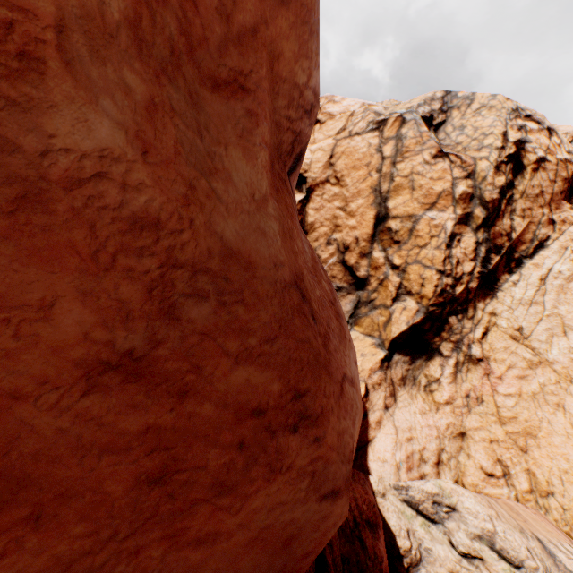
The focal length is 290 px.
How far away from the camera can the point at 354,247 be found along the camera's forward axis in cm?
1945

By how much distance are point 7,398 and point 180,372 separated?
0.67 m

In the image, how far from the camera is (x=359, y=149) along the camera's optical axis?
19469mm

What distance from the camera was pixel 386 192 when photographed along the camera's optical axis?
1836 cm

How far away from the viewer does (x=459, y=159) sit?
17.0 metres

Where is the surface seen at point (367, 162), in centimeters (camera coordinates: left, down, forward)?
(-539, -825, 1906)

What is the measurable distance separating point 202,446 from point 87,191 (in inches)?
55.5

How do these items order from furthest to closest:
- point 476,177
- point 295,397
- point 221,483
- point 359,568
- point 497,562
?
point 476,177
point 497,562
point 359,568
point 295,397
point 221,483

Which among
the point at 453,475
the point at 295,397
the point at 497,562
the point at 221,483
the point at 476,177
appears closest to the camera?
the point at 221,483

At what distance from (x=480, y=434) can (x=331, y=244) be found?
1415 cm

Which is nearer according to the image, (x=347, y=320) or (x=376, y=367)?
(x=376, y=367)

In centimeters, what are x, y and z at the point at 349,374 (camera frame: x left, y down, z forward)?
(-76, 106, 345)

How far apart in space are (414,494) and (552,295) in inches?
573

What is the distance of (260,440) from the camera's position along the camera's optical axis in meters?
1.91

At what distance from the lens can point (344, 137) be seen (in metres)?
20.2

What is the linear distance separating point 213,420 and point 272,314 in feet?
2.48

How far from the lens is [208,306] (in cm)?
168

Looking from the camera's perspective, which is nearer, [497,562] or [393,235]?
[497,562]

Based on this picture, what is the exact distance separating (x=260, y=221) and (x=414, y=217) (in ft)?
58.0

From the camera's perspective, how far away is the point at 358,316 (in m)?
19.7

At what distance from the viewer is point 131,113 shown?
120 centimetres

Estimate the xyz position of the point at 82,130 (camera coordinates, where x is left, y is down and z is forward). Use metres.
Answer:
(0.72, -0.56, 1.02)

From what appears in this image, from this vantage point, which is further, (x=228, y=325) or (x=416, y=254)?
(x=416, y=254)
